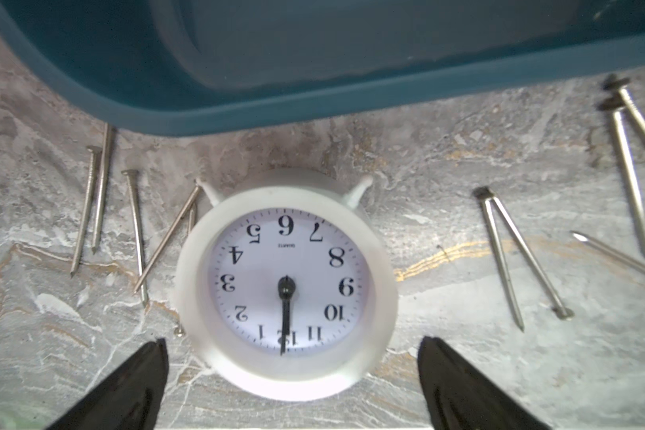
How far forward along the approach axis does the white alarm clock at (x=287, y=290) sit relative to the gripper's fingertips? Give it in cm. 1.6
